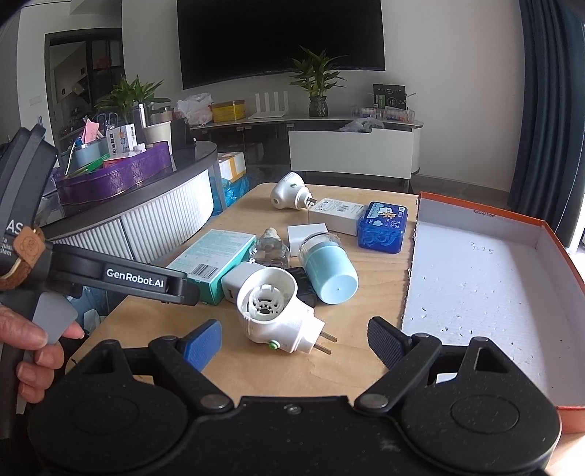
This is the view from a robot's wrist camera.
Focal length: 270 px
| distance camera to the surface at 205,58 | 1.43 metres |
| depth of the surface at 104,83 | 2.42 metres |
| distance the surface at 353,96 to the surface at 361,38 | 0.38 metres |
| range the surface at 205,58 to the surface at 335,226 | 1.80 metres |
| nearest to cam (the surface at 361,38|the surface at 353,96) | the surface at 361,38 |
